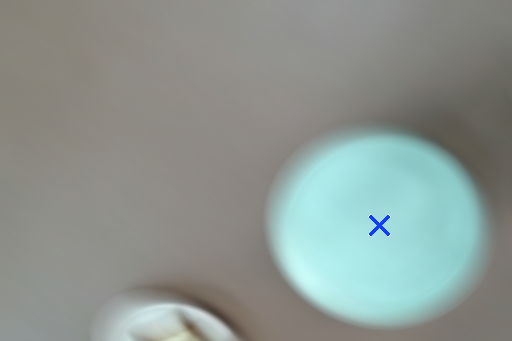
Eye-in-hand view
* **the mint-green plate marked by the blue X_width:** 20.5 centimeters
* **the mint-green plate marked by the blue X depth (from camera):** 50.5 centimeters
